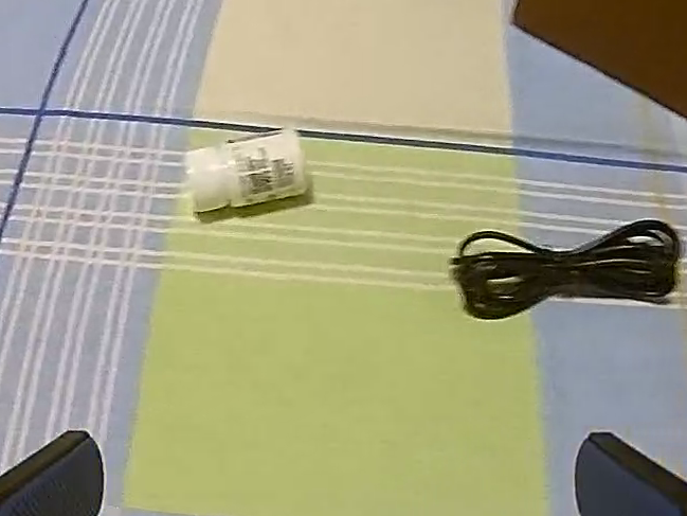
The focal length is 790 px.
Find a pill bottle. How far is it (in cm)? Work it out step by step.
Pixel: (264, 166)
Edge pixels: (185, 183), (305, 160)
Size in pixels = √((305 - 185)² + (183 - 160)²) = 122 px
Real size ≈ 4.8 cm
Depth = focal length · real size / size in pixels = 790 · 4.8 / 122 = 31.1 cm
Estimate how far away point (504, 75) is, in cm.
37.4
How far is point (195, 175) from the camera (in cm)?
30.5
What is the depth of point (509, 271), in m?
0.302
